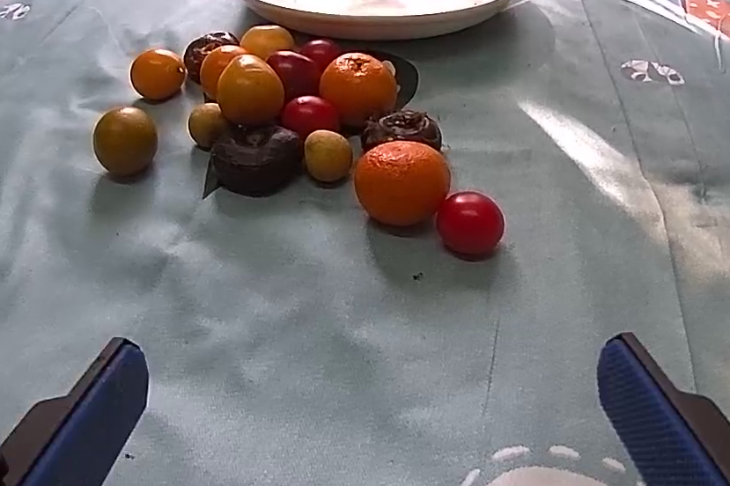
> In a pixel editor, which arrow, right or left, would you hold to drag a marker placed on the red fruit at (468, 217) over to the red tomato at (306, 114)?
left
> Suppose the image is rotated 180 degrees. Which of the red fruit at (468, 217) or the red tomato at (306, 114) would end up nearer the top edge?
the red fruit
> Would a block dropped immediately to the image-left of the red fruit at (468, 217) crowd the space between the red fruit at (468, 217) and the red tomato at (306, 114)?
yes
